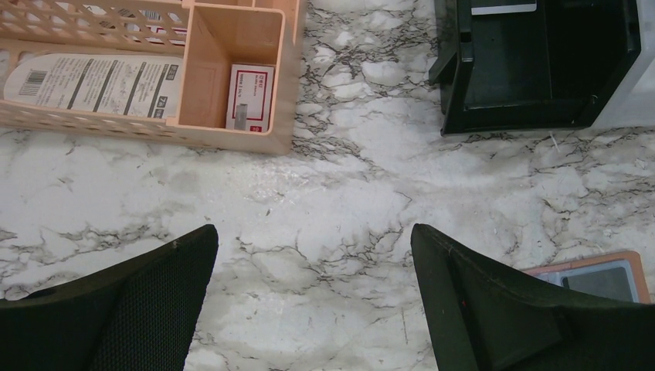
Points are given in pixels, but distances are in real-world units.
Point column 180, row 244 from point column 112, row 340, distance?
Measured in 3D, the distance from point column 180, row 244 to point column 112, row 340 is 40 millimeters.
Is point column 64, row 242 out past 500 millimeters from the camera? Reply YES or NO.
NO
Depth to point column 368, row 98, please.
Measured from the camera, point column 368, row 98 is 304 millimeters away.
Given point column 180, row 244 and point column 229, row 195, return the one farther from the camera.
When point column 180, row 244 and point column 229, row 195 are compared by camera distance, the farther is point column 229, row 195.
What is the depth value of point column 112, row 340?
The depth of point column 112, row 340 is 76 millimeters.
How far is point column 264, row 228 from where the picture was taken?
The distance from the camera to point column 264, row 228 comes out to 301 millimeters.
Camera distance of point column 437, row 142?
The distance from the camera to point column 437, row 142 is 300 millimeters.
